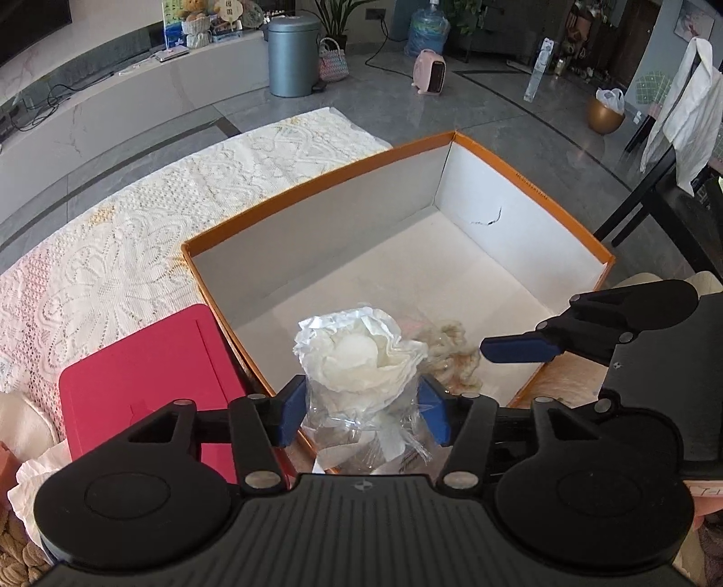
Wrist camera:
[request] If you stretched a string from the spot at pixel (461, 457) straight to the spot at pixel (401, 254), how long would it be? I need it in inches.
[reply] That's roughly 11.7 in.
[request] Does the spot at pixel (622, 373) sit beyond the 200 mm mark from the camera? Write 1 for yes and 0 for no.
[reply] 0
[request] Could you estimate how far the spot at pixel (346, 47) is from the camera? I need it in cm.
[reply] Looks like 169.0 cm.
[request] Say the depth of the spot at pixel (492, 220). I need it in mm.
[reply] Somewhere near 344 mm.
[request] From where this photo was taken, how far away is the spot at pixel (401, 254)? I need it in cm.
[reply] That's 35.2 cm.
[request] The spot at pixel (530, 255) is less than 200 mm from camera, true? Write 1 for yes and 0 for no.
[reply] 0
